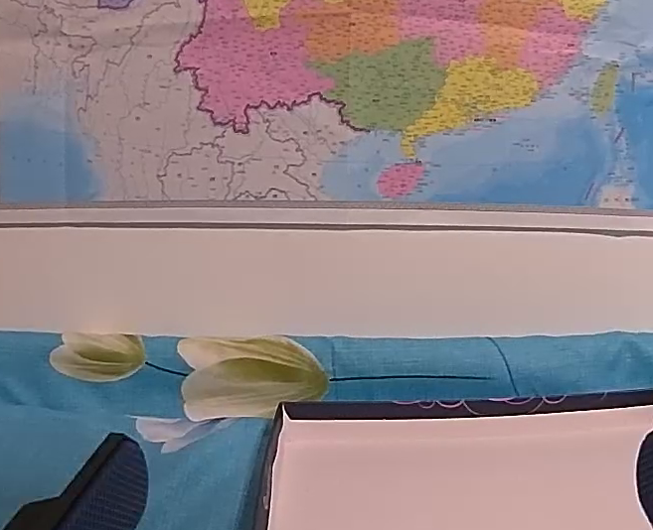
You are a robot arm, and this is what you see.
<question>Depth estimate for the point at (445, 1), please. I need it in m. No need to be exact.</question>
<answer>0.45 m</answer>
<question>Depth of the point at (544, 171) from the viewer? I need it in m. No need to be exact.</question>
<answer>0.48 m</answer>
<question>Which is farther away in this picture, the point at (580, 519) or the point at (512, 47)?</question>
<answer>the point at (512, 47)</answer>
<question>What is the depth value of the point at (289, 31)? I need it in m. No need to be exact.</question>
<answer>0.46 m</answer>
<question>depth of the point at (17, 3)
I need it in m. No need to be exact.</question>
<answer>0.46 m</answer>
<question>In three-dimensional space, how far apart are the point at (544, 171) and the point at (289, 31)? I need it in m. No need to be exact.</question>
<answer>0.24 m</answer>
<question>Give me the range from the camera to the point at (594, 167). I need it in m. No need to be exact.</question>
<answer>0.47 m</answer>
